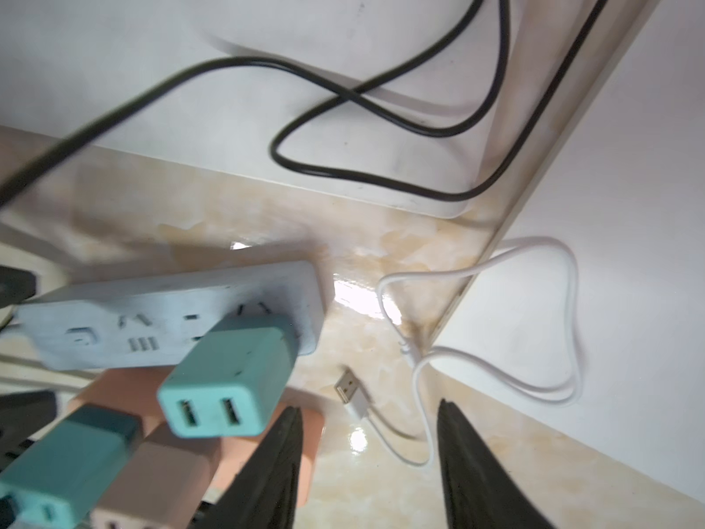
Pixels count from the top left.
Question: Please estimate how far the surface at (19, 224) lies from the teal charger at pixel (229, 375). (Unit: millimetres) A rough figure will do. Format: JSON
Answer: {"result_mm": 182}

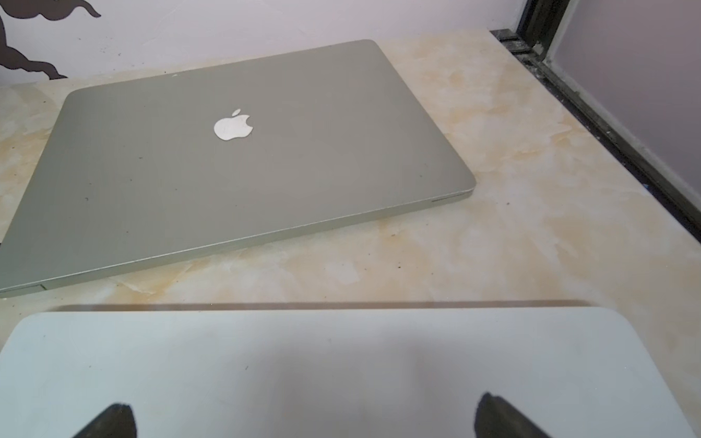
Question: Please estimate how far the white laptop at pixel (242, 171) lies from the surface at (658, 393). (Unit: millimetres) A rough figure will do. Format: JSON
Answer: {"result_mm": 242}

